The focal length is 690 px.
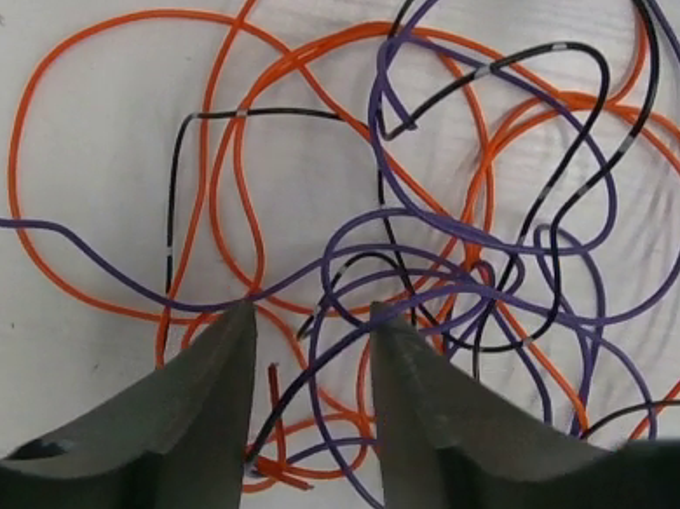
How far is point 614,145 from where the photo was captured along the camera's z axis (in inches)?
7.14

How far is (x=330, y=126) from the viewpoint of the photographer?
178mm

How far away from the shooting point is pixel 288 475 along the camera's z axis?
0.678ft

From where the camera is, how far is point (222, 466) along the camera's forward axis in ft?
0.30

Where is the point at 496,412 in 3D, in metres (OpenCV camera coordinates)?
(0.019, 0.020, 0.089)

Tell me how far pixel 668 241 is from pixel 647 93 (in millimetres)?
41

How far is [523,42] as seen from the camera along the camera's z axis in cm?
17.3

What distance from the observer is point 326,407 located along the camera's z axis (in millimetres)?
200

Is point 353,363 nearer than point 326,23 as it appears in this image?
No

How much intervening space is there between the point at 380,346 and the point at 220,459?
0.04 metres

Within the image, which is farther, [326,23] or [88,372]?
[88,372]

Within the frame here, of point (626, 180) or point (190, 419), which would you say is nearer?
point (190, 419)

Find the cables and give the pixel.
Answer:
(454, 215)

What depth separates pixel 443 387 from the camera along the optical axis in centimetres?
9.8

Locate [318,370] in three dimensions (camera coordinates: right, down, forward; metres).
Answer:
(-0.007, 0.033, 0.197)

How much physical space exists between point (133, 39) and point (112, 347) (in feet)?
0.28

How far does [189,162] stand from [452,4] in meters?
0.08

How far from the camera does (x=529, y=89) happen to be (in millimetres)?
176
